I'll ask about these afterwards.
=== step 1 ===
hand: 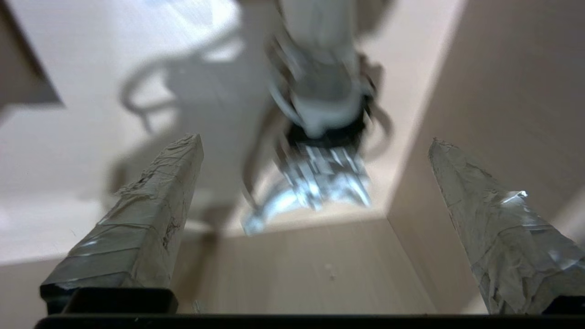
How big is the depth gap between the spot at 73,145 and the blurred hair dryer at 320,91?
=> 37 mm
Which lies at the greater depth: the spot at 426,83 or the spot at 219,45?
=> the spot at 426,83
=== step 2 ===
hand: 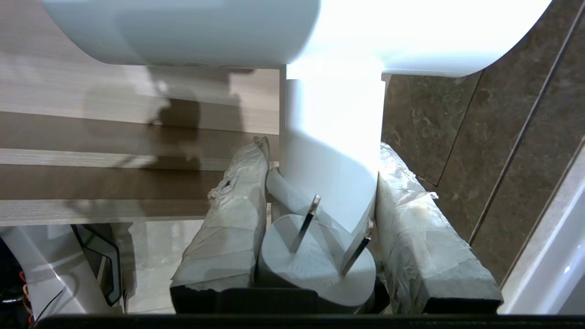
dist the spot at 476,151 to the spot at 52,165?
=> 530 mm
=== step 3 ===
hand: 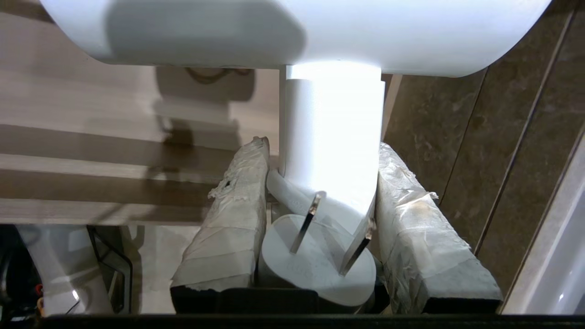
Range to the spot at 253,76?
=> 514 mm
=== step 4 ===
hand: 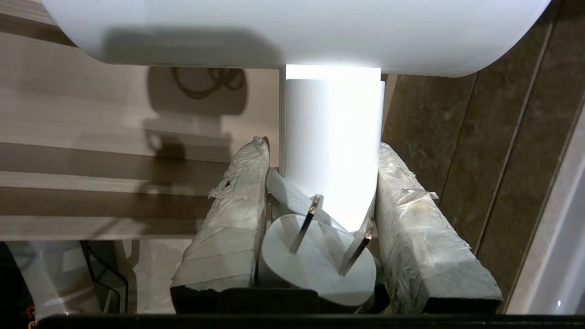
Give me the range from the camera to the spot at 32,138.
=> 459 mm
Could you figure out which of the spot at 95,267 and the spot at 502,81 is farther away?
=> the spot at 95,267
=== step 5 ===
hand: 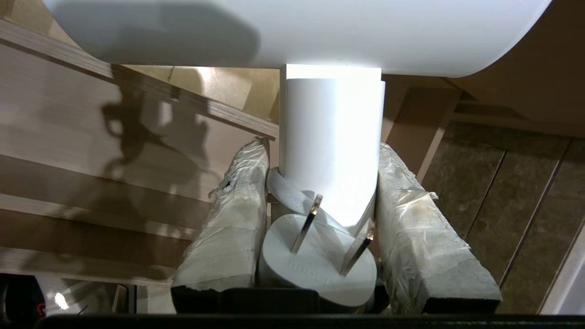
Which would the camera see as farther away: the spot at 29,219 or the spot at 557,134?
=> the spot at 557,134
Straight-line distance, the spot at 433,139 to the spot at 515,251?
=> 223 mm
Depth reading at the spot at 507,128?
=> 538 mm
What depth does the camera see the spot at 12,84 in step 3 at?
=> 439 mm
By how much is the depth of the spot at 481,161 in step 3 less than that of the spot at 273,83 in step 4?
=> 103 mm
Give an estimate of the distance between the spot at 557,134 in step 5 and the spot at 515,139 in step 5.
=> 63 mm
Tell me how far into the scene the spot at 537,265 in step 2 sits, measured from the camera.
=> 366 mm
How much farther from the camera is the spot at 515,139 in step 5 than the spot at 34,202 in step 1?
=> 307 mm
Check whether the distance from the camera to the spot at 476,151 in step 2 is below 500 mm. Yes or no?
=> yes
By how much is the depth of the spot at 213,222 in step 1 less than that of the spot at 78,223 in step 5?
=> 59 mm
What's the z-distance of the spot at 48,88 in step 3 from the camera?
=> 454 mm
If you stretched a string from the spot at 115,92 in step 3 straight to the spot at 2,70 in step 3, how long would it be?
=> 147 mm
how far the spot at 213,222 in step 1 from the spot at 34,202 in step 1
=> 132 mm
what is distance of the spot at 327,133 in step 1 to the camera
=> 167 mm
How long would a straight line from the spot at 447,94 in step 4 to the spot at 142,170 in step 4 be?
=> 504 mm
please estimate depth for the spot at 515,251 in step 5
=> 471 mm
